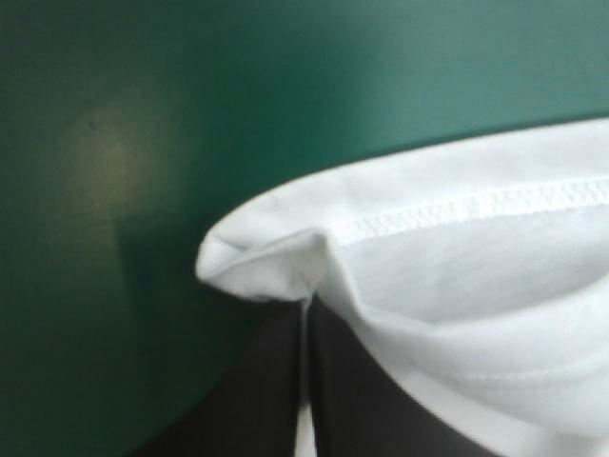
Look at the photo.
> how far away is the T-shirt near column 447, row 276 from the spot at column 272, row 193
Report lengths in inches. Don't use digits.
Two inches
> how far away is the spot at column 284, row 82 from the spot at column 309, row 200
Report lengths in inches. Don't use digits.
One inch
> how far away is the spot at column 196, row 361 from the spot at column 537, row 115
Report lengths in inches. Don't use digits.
Four inches
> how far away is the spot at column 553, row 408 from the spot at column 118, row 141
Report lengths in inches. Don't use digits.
Five inches
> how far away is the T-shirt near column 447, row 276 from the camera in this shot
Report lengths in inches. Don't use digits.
Five inches
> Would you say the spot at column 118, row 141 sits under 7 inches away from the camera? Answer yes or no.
Yes
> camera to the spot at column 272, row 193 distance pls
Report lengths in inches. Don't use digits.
Four inches
